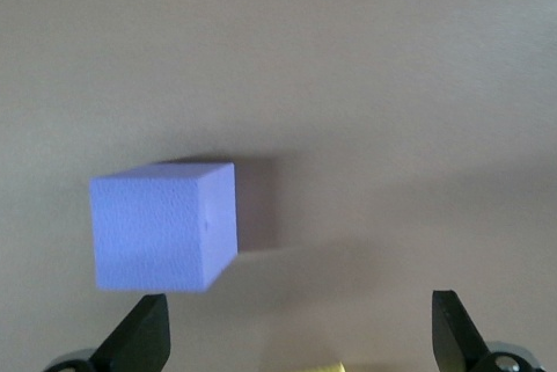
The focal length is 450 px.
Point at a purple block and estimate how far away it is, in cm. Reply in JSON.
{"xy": [163, 216], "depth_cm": 23.0}
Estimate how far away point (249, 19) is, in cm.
27.9
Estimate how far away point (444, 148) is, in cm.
27.4
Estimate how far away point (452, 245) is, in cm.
27.8
